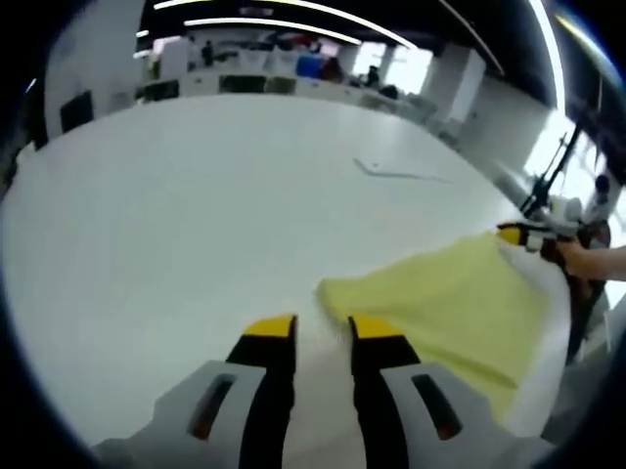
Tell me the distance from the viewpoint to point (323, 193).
About 26.0 cm.

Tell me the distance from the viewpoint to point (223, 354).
About 10.8 cm.

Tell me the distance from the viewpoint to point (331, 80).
About 183.2 cm.

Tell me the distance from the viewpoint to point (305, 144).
About 36.1 cm.

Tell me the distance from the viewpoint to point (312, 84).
About 175.2 cm.

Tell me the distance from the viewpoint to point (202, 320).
About 11.9 cm.

